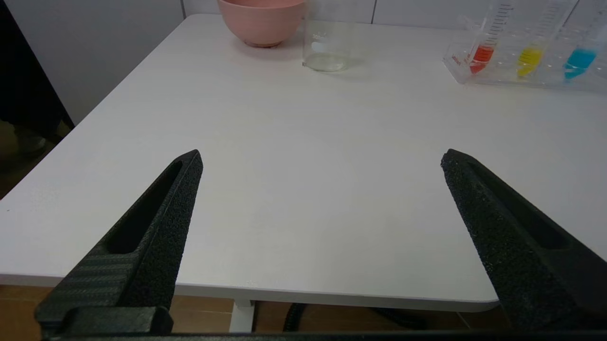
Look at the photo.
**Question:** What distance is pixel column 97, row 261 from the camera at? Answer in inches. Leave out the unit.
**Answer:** 2.8

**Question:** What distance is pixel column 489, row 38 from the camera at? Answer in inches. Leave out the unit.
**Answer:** 17.6

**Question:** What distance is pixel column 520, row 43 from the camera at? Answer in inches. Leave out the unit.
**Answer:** 21.4

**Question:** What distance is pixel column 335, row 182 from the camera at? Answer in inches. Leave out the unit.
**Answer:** 11.9

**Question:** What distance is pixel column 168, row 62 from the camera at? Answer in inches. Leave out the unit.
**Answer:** 18.6

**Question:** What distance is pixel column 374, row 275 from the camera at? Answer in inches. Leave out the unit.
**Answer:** 9.2

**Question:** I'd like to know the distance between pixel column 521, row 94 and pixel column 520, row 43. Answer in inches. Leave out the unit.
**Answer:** 6.9

